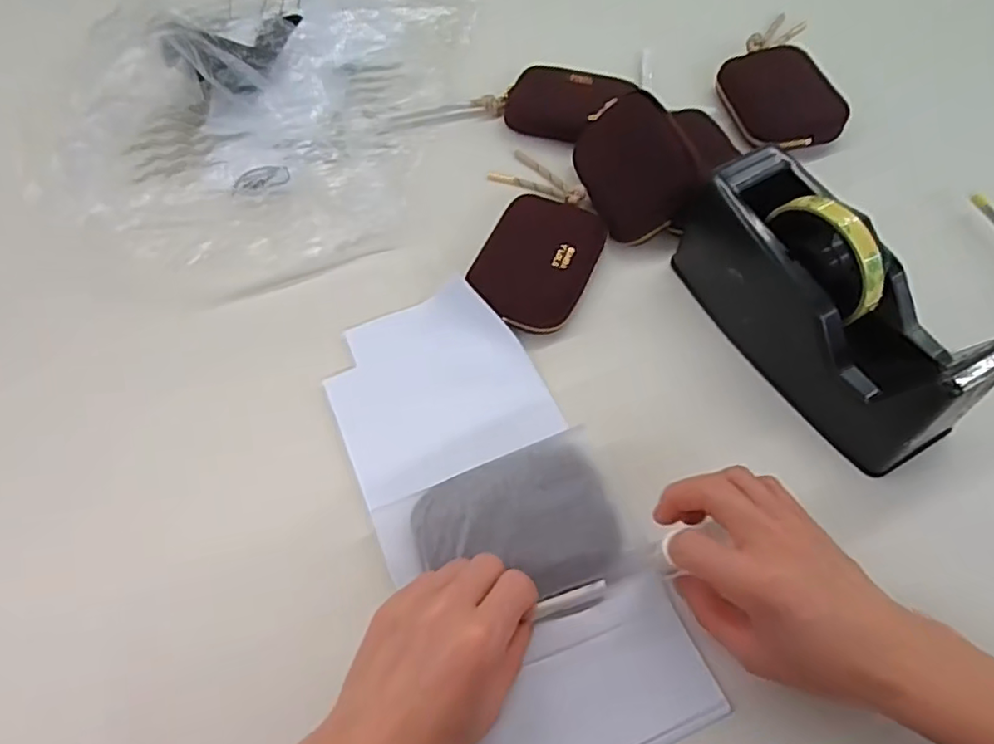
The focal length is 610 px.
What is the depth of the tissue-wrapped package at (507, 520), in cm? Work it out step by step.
Endpoints: (422, 568), (607, 493)
Physical size ≈ 11.4 cm
Size in the image = √((607 − 422)² + (568 − 493)²) = 200 px
Distance from the camera = focal length × physical size / size in the image = 610 × 11.4 / 200 = 34.8 cm
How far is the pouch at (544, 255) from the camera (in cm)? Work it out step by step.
Endpoints: (577, 206), (506, 323)
Physical size ≈ 10.3 cm
Size in the image = √((577 − 506)² + (323 − 206)²) = 137 px
Distance from the camera = focal length × physical size / size in the image = 610 × 10.3 / 137 = 45.9 cm
